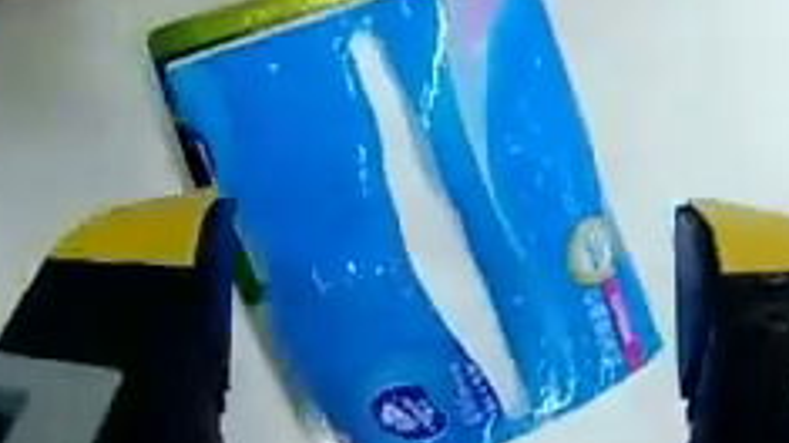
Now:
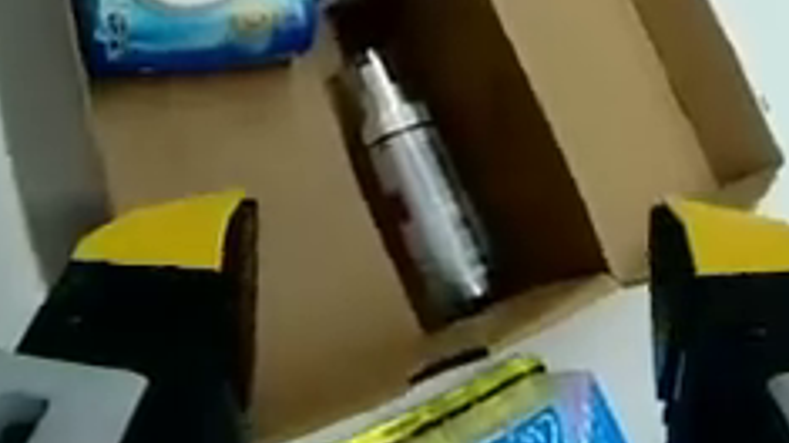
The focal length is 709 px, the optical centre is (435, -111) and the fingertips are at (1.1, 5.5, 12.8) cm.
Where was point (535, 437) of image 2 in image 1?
[403, 17]
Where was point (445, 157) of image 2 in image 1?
out of view
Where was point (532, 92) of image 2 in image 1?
out of view
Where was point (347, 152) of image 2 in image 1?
out of view
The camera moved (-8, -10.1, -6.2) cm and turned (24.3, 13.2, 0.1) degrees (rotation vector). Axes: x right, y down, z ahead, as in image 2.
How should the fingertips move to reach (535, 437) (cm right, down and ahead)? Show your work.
Same point in image 1: (403, 17)
Lens distortion: too large to triangulate
Depth: about 19.7 cm
Right of the camera: about 3.6 cm
Down from the camera: about 19.8 cm
Offset = (right, down, depth) - fingertips = (3.6, 19.8, 19.7) - (1.1, 5.5, 12.8) = (2.5, 14.3, 6.9) cm
Is that point where the fingertips would close? no
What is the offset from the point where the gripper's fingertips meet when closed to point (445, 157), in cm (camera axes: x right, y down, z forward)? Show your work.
Same point in image 1: out of view, so can't triangulate
Depth: about 28.7 cm
Right of the camera: about 0.4 cm
Down from the camera: about 11.4 cm
Offset = (right, down, depth) - fingertips = (0.4, 11.4, 28.7) - (1.1, 5.5, 12.8) = (-0.7, 5.9, 15.9) cm
Is that point where the fingertips would close? no
